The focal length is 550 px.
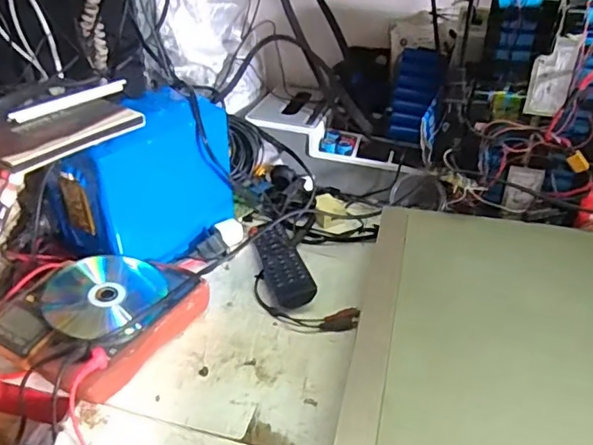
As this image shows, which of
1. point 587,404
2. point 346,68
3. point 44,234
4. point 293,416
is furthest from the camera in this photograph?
point 346,68

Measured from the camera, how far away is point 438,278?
22.27 inches

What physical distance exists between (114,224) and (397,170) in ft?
1.22

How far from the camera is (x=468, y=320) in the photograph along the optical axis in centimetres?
51.7

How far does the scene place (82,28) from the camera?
71.5 centimetres

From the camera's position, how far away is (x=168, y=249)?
650 millimetres

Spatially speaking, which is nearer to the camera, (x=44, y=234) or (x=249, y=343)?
(x=249, y=343)

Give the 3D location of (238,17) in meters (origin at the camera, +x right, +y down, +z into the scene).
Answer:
(-0.090, -0.321, 0.863)

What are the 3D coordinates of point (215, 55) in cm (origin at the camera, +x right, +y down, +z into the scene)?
(-12.0, -24.9, 82.2)

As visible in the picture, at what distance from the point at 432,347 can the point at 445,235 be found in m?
0.18

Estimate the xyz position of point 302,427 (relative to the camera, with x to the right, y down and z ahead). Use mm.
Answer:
(5, 175, 472)

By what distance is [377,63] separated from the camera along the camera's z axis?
82.7 centimetres

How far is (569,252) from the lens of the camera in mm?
589

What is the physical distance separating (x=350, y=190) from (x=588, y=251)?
313mm

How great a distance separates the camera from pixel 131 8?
2.332 feet

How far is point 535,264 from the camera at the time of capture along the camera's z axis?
0.58m

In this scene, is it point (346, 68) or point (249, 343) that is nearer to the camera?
point (249, 343)

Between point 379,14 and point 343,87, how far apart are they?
119 mm

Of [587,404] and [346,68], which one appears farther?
[346,68]

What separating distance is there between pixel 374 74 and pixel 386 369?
0.50 meters

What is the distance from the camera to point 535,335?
0.50 metres

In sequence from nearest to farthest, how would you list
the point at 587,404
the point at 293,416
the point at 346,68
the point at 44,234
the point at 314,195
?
the point at 587,404
the point at 293,416
the point at 44,234
the point at 314,195
the point at 346,68

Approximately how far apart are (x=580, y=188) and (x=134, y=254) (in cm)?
51.4
